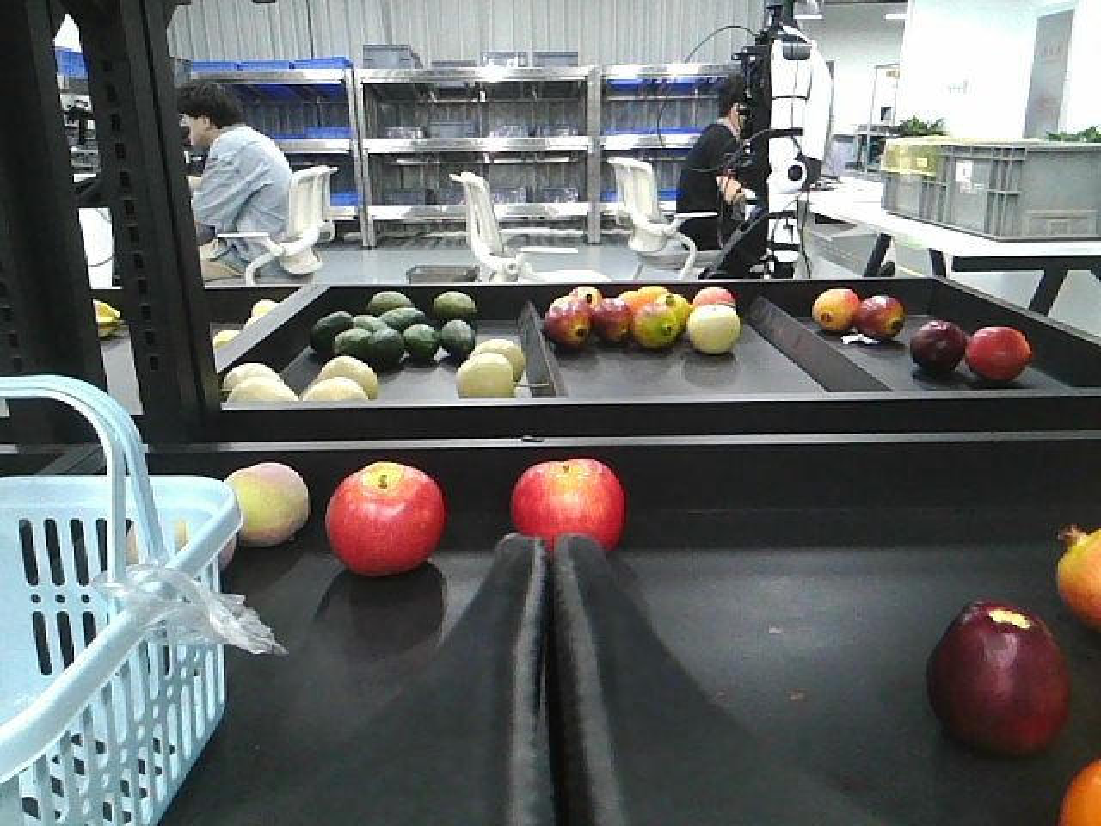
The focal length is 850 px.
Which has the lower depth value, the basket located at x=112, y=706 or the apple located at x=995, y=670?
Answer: The basket is closer to the camera.
